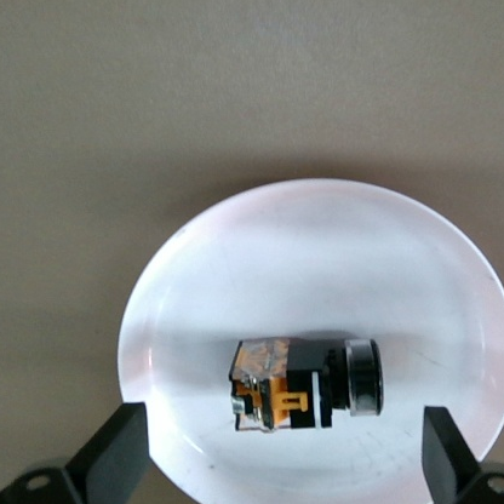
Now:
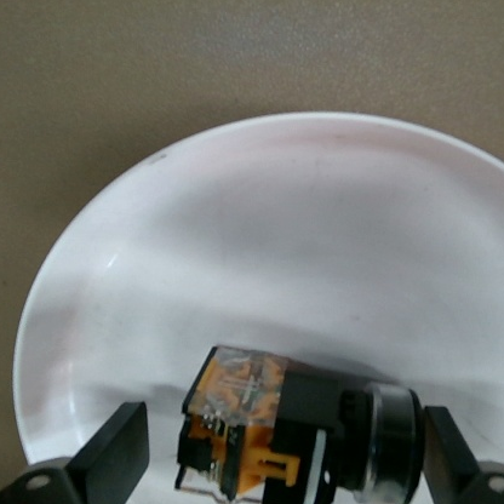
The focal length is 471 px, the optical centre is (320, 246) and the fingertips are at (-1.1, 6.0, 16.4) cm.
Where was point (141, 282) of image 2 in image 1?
[184, 310]
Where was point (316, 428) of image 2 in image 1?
[311, 371]
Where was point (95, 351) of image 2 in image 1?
[164, 360]
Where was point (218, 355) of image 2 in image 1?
[244, 345]
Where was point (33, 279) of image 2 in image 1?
[118, 328]
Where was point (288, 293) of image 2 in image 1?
[280, 294]
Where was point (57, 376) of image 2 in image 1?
[144, 380]
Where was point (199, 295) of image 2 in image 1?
[223, 309]
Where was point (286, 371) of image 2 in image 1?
[289, 345]
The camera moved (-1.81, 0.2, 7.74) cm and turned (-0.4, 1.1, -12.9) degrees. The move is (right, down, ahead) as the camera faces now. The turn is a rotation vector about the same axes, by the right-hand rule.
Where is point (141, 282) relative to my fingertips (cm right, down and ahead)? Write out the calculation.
Same point in image 1: (184, 310)
Lens distortion: small
Corrected for the turn = (184, 310) rotated by (0.4, -1.1, 12.9) degrees = (164, 274)
Shift in x = 164 - 141 = 23 px
Pixels from centre = 164 - 320 = -156 px
Depth = (focal length * move right - pixels from centre * move ahead) / shift = (471 * (-1.81) - (-156) * 7.74) / 23 = (-852.51 - (-1207.44)) / 23 = 354.93 / 23 = 15.4 cm
Right of the camera = (x - centre x) * depth / focal length = (141 - 320) * 15.4 / 471 = -5.9 cm
Down from the camera = (y - centre y) * depth / focal length = (282 - 246) * 15.4 / 471 = 1.2 cm
From the fingertips = (right, down, depth) - fingertips = (-5.9, 1.2, 15.4) - (-1.1, 6.0, 16.4) = (-4.8, -4.8, -1.0) cm
Between the fingers? no
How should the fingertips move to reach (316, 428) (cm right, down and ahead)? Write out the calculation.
Same point in image 1: (311, 371)
Lens distortion: small
Corrected for the turn = (311, 371) rotated by (0.4, -1.1, 12.9) degrees = (275, 361)
Shift in y = 361 - 428 = -67 px
Pixels from centre = 361 - 246 = 115 px
Depth = (focal length * move down - pixels from centre * move ahead) / shift = (471 * 0.2 - 115 * 7.74) / (-67) = (94.2 - 890.1) / (-67) = -795.9 / (-67) = 11.9 cm
Right of the camera = (x - centre x) * depth / focal length = (316 - 320) * 11.9 / 471 = -0.1 cm
Down from the camera = (y - centre y) * depth / focal length = (428 - 246) * 11.9 / 471 = 4.6 cm
From the fingertips = (right, down, depth) - fingertips = (-0.1, 4.6, 11.9) - (-1.1, 6.0, 16.4) = (1.0, -1.4, -4.5) cm
Between the fingers? no
